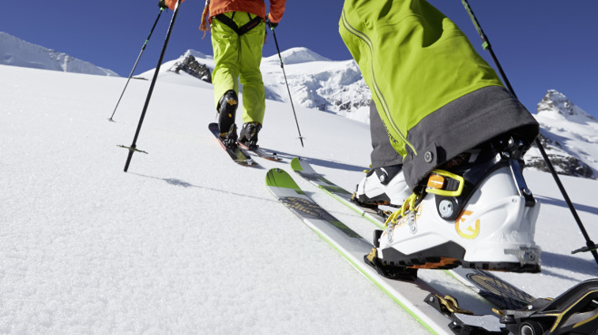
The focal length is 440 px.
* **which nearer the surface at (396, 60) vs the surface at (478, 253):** The surface at (478, 253)
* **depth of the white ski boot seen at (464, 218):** 30.7 inches
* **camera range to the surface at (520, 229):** 28.6 inches
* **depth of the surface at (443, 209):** 31.9 inches
